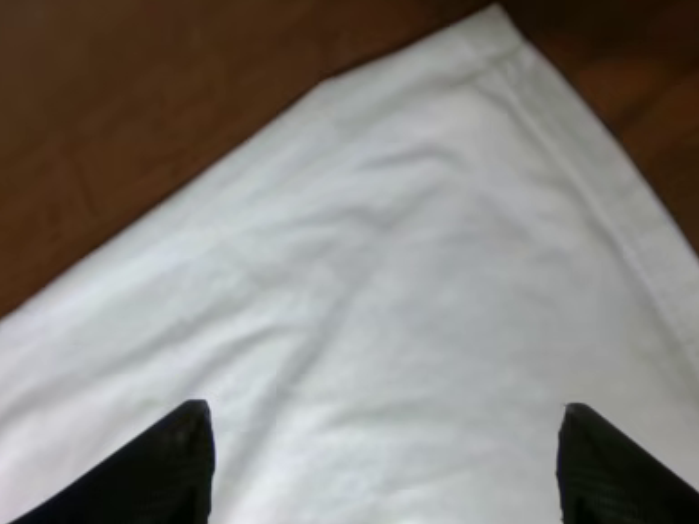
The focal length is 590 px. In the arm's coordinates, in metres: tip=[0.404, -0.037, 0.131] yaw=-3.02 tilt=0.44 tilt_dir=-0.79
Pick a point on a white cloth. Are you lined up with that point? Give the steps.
White cloth: pixel (418, 275)
Where the gripper would land: (488, 293)
Gap right in the image ≈ -0.028 m
Gap up in the image ≈ 0.006 m
Image right, in the arm's axes = (cos(yaw), sin(yaw)) = (cos(-3.02), sin(-3.02)) = (-0.993, -0.121)
Image up, in the arm's axes = (-sin(yaw), cos(yaw)) = (0.121, -0.993)
Move = gap right × image right + gap up × image up = -0.028 × (-0.993, -0.121) + 0.006 × (0.121, -0.993) = (0.029, -0.003) m
New position = tip + move = (0.404, -0.037) + (0.029, -0.003) = (0.433, -0.040) m
Length of the move = √(0.029² + (-0.003)²) = 0.029 m
Lined up (within 0.02 m)? 0.029 ≥ 0.02, so no
